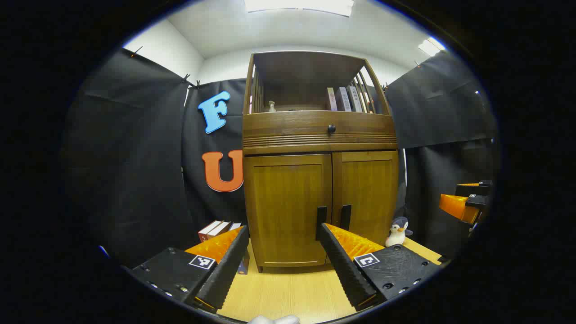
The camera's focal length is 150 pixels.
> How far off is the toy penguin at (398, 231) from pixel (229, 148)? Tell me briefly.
approx 1078 millimeters
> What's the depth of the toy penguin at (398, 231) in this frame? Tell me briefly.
440 millimeters or so.
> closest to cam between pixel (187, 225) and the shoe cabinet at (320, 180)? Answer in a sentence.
The shoe cabinet at (320, 180) is nearer.
